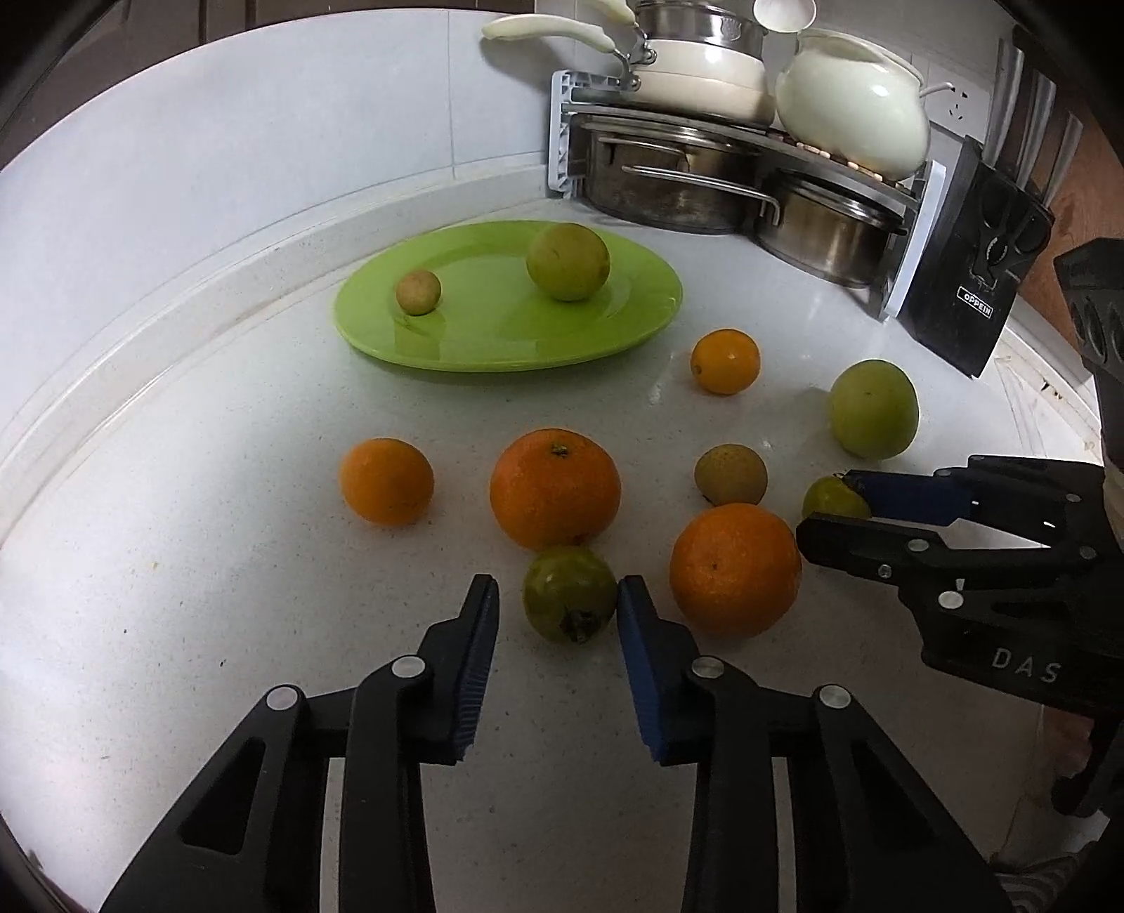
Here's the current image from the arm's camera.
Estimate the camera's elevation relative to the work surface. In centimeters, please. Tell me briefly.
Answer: The camera is 13.0cm above the work surface.
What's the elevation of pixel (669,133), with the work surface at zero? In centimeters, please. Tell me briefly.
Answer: Measured up from the work surface, pixel (669,133) is at 10.9cm.
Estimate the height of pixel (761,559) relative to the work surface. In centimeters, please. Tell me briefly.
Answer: Relative to the work surface, the height of pixel (761,559) is 3.5cm.
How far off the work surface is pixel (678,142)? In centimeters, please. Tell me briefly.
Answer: Measured up from the work surface, pixel (678,142) is at 10.1cm.
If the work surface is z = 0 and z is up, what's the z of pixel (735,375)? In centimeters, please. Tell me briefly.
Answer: Pixel (735,375) is 1.7cm above the work surface.
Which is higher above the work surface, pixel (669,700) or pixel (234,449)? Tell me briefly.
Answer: The one that's higher is pixel (669,700).
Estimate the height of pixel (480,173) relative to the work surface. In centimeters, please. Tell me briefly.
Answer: Pixel (480,173) is 4.8cm above the work surface.
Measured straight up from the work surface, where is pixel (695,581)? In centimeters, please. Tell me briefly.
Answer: Pixel (695,581) is 2.6cm above the work surface.
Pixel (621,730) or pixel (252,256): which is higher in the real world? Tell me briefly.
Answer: Of pixel (621,730) and pixel (252,256), pixel (252,256) is higher.
